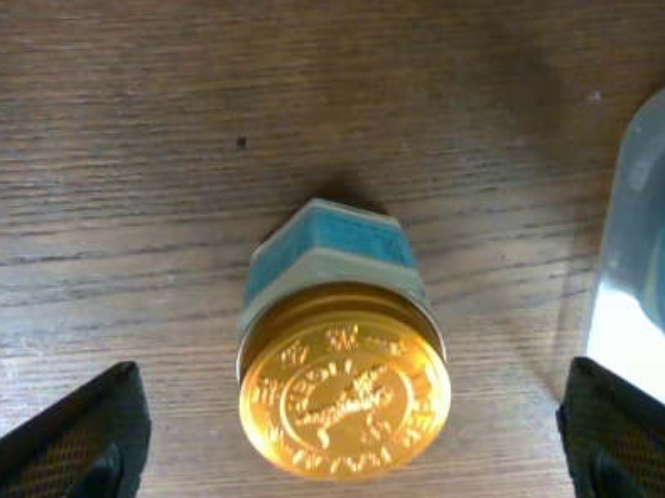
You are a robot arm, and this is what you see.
[request] Relative to the gripper, how far over to the left or right is the blue label near column 329, row 228?
[reply] Left 0.2 inches
[request] how far do the fingers have to go forward to get to the blue label near column 329, row 228
[reply] 1.4 inches
[request] I'd like the distance from the camera to the gold disc.
[reply] 3.8 inches
